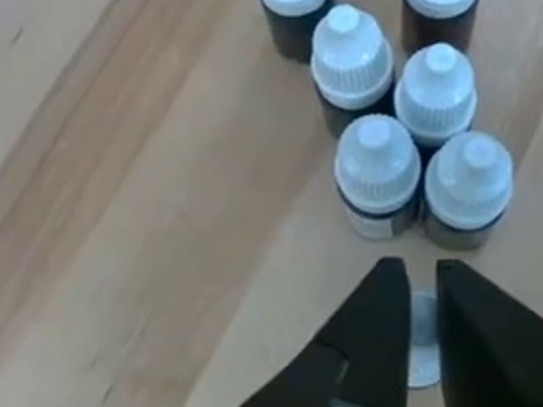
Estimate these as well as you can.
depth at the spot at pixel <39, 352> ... 16.4 cm
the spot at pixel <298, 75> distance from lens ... 17.0 cm
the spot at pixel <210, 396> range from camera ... 15.2 cm
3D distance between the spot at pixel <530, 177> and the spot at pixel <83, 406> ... 12.2 cm
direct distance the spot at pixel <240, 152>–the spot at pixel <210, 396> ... 6.1 cm
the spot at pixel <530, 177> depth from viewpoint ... 15.0 cm
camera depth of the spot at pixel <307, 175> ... 16.2 cm
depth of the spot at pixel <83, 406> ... 15.8 cm
